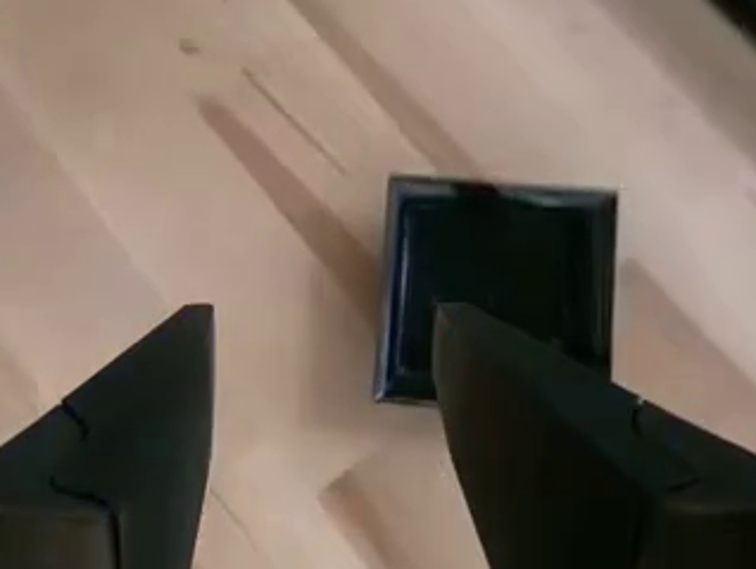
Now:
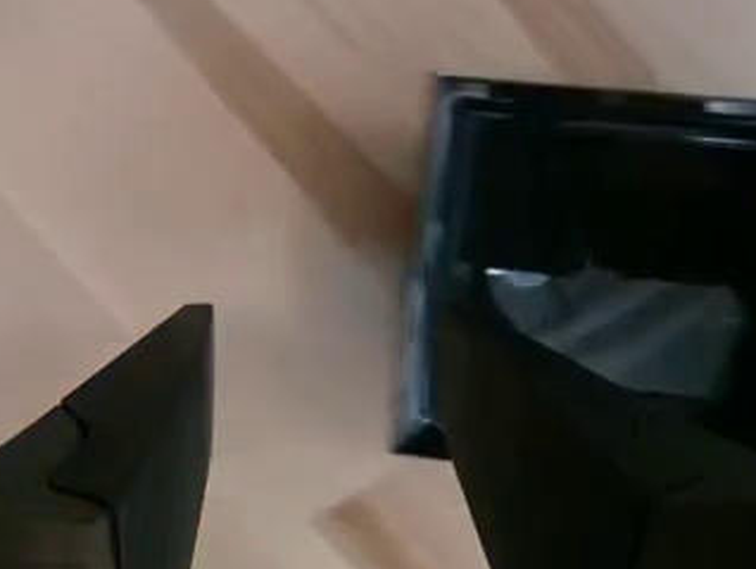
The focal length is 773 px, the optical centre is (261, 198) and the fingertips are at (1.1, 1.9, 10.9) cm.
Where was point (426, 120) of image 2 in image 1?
[385, 214]
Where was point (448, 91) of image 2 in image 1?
[394, 188]
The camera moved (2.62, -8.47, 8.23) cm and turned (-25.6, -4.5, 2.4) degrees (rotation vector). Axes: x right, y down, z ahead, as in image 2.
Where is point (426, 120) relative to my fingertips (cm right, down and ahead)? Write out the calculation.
In image 1: (385, 214)
Lens distortion: small
Without the rotation = (385, 214) rotated by (25.6, 4.5, -2.4) degrees = (458, -164)
Shift in y = -164 − 120 = -284 px
Pixels from centre = -164 − 198 = -362 px
Depth = (focal length × move down − pixels from centre × move ahead) / shift = (773 × (-8.47) − (-362) × 8.23) / (-284) = (-6547.31 − (-2979.26)) / (-284) = -3568.05 / (-284) = 12.6 cm
Right of the camera = (x − centre x) × depth / focal length = (426 − 261) × 12.6 / 773 = 2.7 cm
Down from the camera = (y − centre y) × depth / focal length = (120 − 198) × 12.6 / 773 = -1.3 cm
Offset = (right, down, depth) − fingertips = (2.7, -1.3, 12.6) − (1.1, 1.9, 10.9) = (1.6, -3.2, 1.7) cm
Between the fingers? no
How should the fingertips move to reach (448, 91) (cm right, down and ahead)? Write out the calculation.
In image 1: (394, 188)
Lens distortion: small
Without the rotation = (394, 188) rotated by (25.6, 4.5, -2.4) degrees = (470, -197)
Shift in y = -197 − 91 = -288 px
Pixels from centre = -197 − 198 = -395 px
Depth = (focal length × move down − pixels from centre × move ahead) / shift = (773 × (-8.47) − (-395) × 8.23) / (-288) = (-6547.31 − (-3250.85)) / (-288) = -3296.46 / (-288) = 11.4 cm
Right of the camera = (x − centre x) × depth / focal length = (448 − 261) × 11.4 / 773 = 2.8 cm
Down from the camera = (y − centre y) × depth / focal length = (91 − 198) × 11.4 / 773 = -1.6 cm
Offset = (right, down, depth) − fingertips = (2.8, -1.6, 11.4) − (1.1, 1.9, 10.9) = (1.7, -3.5, 0.5) cm
Between the fingers? no
